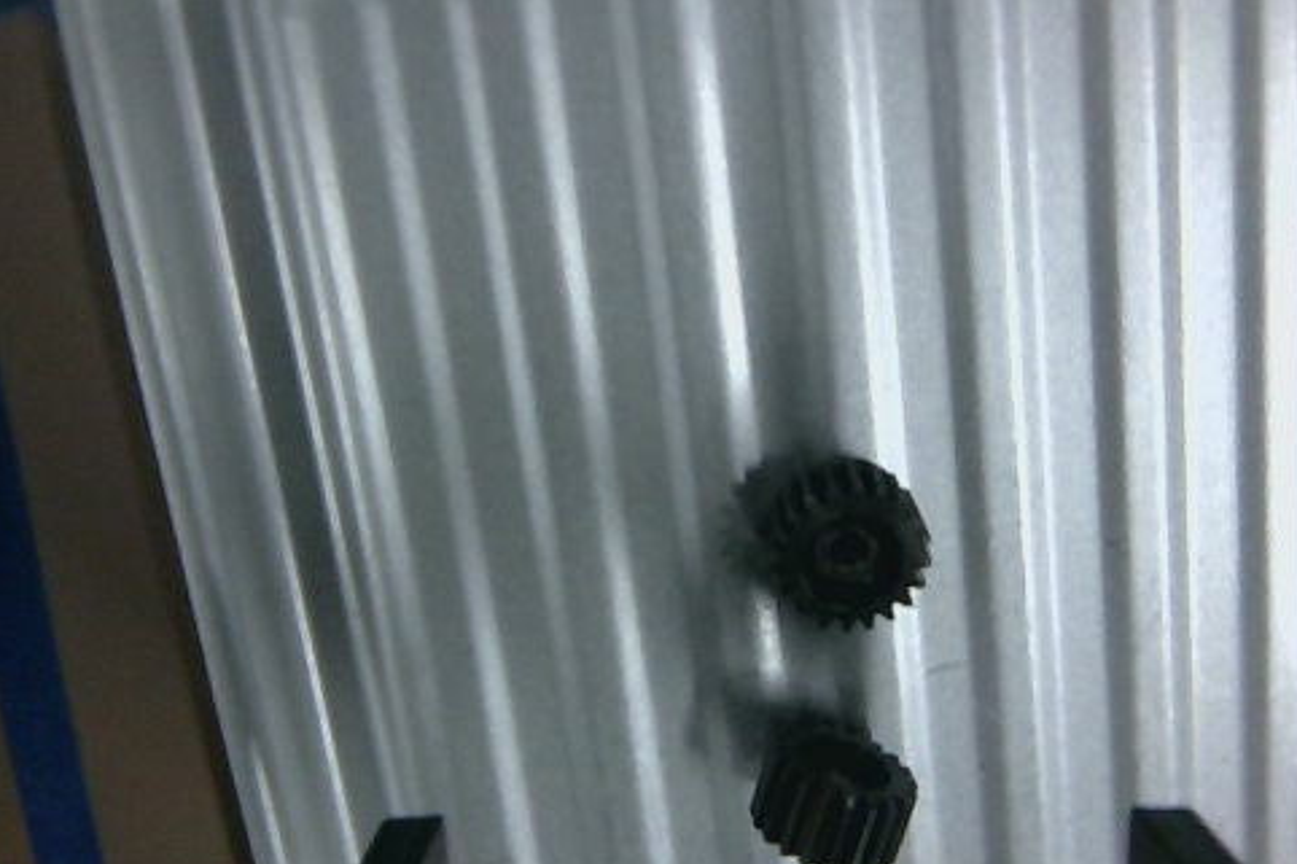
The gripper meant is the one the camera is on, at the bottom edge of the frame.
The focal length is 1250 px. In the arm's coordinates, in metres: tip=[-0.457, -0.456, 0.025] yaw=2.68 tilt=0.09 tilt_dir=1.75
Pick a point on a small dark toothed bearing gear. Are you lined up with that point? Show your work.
Small dark toothed bearing gear: at (835, 798)
Where the gripper would land: (767, 792)
Offset right in the picture ≈ 0.009 m
Offset up in the picture ≈ 0.000 m
Picture right, in the arm's axes = (cos(yaw), sin(yaw)) = (cos(2.68), sin(2.68)) = (-0.895, 0.445)
Picture up, in the arm's axes = (-sin(yaw), cos(yaw)) = (-0.445, -0.895)
Move = offset right * picture right + offset up * picture up = 0.009 * (-0.895, 0.445) + 0.000 * (-0.445, -0.895) = (-0.008, 0.004) m
Goal = tip + move = (-0.457, -0.456) + (-0.008, 0.004) = (-0.465, -0.452) m
Distance to move = sqrt((-0.008)^2 + 0.004^2) = 0.009 m
Lined up (within 0.02 m)? 0.009 < 0.02, so yes
